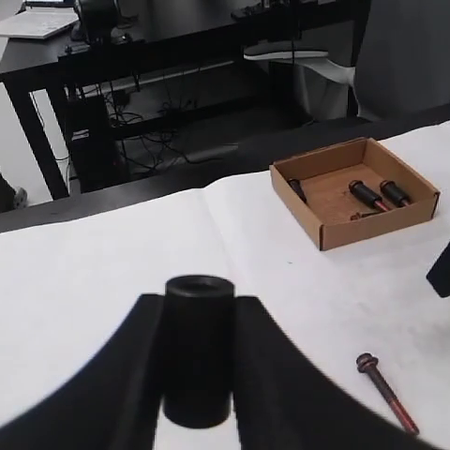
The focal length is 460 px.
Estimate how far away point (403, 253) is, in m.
0.538
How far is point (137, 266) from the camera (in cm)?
58.4
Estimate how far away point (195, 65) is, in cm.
294.9
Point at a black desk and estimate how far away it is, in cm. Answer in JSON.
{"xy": [127, 56], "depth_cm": 135.6}
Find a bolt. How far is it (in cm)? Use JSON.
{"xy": [385, 391], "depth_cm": 40.4}
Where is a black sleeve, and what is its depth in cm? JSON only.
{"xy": [199, 348], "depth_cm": 10.8}
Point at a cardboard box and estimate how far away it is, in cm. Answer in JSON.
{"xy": [328, 195], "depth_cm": 64.1}
